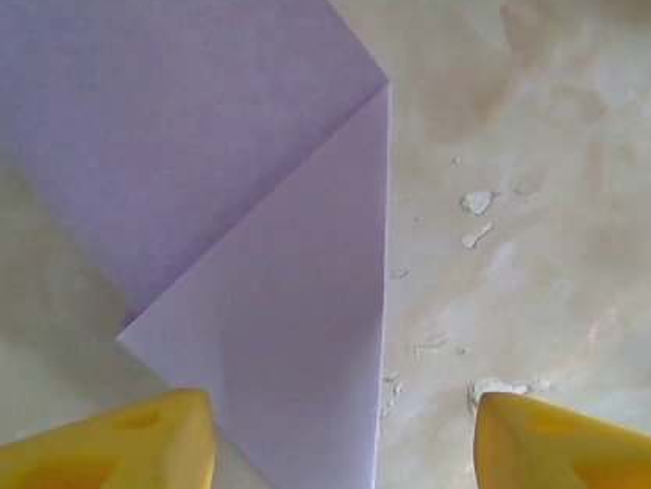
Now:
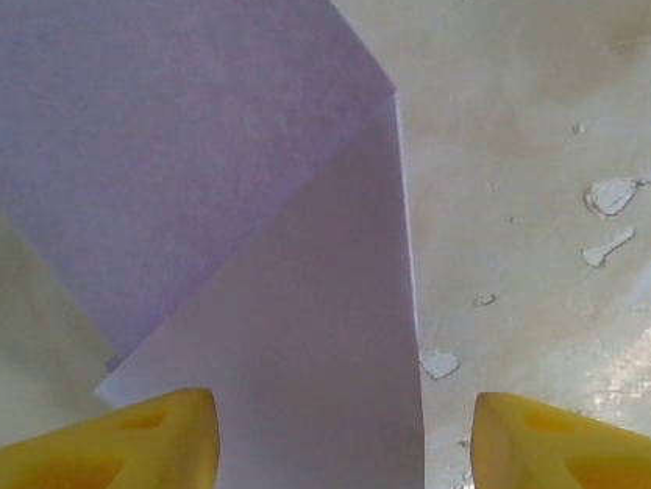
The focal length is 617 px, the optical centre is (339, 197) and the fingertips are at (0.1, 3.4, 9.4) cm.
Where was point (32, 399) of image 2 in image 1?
[37, 374]
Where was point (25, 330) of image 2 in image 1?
[36, 315]
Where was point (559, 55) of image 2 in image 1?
[442, 114]
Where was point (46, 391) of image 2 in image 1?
[51, 365]
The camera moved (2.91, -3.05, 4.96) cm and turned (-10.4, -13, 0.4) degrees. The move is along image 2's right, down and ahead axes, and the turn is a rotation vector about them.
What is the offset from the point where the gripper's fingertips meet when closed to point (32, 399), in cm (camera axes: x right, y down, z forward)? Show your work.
In image 1: (37, 374)
Lens distortion: small
Without the rotation = (37, 374) rotated by (10.4, 13, -0.4) degrees = (203, 250)
Parallax in x = 203 − 32 = 171 px
Pixels from centre = 203 − 339 = -136 px
Depth = (focal length × move right − pixels from centre × move ahead) ÷ parallax = (617 × 2.91 − (-136) × 4.96) ÷ 171 = (1795.47 − (-674.56)) ÷ 171 = 2470.03 ÷ 171 = 14.4 cm
Right of the camera = (x − centre x) × depth ÷ focal length = (32 − 339) × 14.4 ÷ 617 = -7.2 cm
Down from the camera = (y − centre y) × depth ÷ focal length = (399 − 197) × 14.4 ÷ 617 = 4.7 cm
Offset = (right, down, depth) − fingertips = (-7.2, 4.7, 14.4) − (0.1, 3.4, 9.4) = (-7.3, 1.3, 5.0) cm
Would closing now pinch that exact spot? no
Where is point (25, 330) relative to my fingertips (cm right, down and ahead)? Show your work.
In image 1: (36, 315)
Lens distortion: small
Without the rotation = (36, 315) rotated by (10.4, 13, -0.4) degrees = (199, 198)
Parallax in x = 199 − 25 = 174 px
Pixels from centre = 199 − 339 = -140 px
Depth = (focal length × move right − pixels from centre × move ahead) ÷ parallax = (617 × 2.91 − (-140) × 4.96) ÷ 174 = (1795.47 − (-694.4)) ÷ 174 = 2489.87 ÷ 174 = 14.3 cm
Right of the camera = (x − centre x) × depth ÷ focal length = (25 − 339) × 14.3 ÷ 617 = -7.3 cm
Down from the camera = (y − centre y) × depth ÷ focal length = (330 − 197) × 14.3 ÷ 617 = 3.1 cm
Offset = (right, down, depth) − fingertips = (-7.3, 3.1, 14.3) − (0.1, 3.4, 9.4) = (-7.4, -0.3, 4.9) cm
Would closing now pinch that exact spot? no
